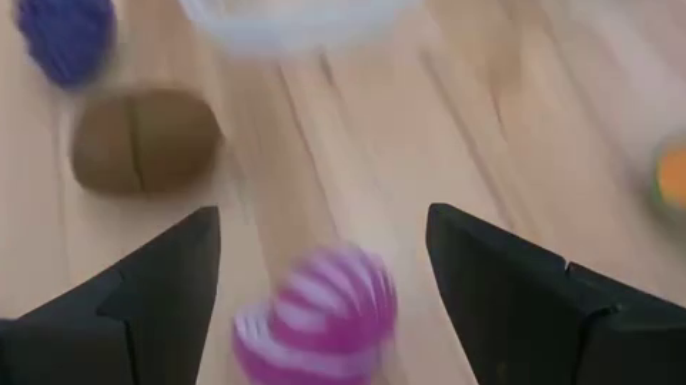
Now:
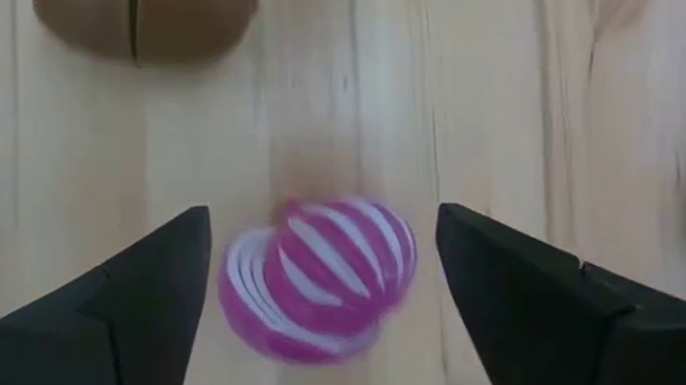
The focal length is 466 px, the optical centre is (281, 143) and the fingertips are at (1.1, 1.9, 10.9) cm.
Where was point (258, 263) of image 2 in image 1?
[262, 320]
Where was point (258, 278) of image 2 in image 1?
[264, 330]
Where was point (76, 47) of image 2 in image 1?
[104, 195]
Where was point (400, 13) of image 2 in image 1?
[337, 124]
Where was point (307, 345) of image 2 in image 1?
[313, 374]
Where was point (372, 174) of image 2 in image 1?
[346, 235]
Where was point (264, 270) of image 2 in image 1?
[268, 322]
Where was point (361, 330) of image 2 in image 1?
[357, 348]
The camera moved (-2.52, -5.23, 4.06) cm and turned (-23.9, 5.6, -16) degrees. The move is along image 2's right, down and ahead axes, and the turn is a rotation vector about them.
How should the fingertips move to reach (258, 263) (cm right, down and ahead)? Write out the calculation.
Match in image 1: (262, 320)
Lens distortion: small
Corrected for the turn = (262, 320) rotated by (23.9, -5.6, 16) degrees = (199, 103)
Disparity in y = 103 - 263 = -160 px
Pixels from centre = 103 - 143 = -40 px
Depth = (focal length * move down - pixels from centre * move ahead) / disparity = (466 * (-5.23) - (-40) * 4.06) / (-160) = (-2437.18 - (-162.4)) / (-160) = -2274.78 / (-160) = 14.2 cm
Right of the camera = (x - centre x) * depth / focal length = (258 - 281) * 14.2 / 466 = -0.7 cm
Down from the camera = (y - centre y) * depth / focal length = (263 - 143) * 14.2 / 466 = 3.7 cm
From the fingertips = (right, down, depth) - fingertips = (-0.7, 3.7, 14.2) - (1.1, 1.9, 10.9) = (-1.8, 1.8, 3.3) cm
Would closing now pinch that exact spot? no
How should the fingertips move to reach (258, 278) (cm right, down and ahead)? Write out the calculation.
Match in image 1: (264, 330)
Lens distortion: small
Corrected for the turn = (264, 330) rotated by (23.9, -5.6, 16) degrees = (199, 112)
Disparity in y = 112 - 278 = -166 px
Pixels from centre = 112 - 143 = -31 px
Depth = (focal length * move down - pixels from centre * move ahead) / disparity = (466 * (-5.23) - (-31) * 4.06) / (-166) = (-2437.18 - (-125.86)) / (-166) = -2311.32 / (-166) = 13.9 cm
Right of the camera = (x - centre x) * depth / focal length = (258 - 281) * 13.9 / 466 = -0.7 cm
Down from the camera = (y - centre y) * depth / focal length = (278 - 143) * 13.9 / 466 = 4.0 cm
From the fingertips = (right, down, depth) - fingertips = (-0.7, 4.0, 13.9) - (1.1, 1.9, 10.9) = (-1.8, 2.1, 3.0) cm
Would closing now pinch that exact spot? no
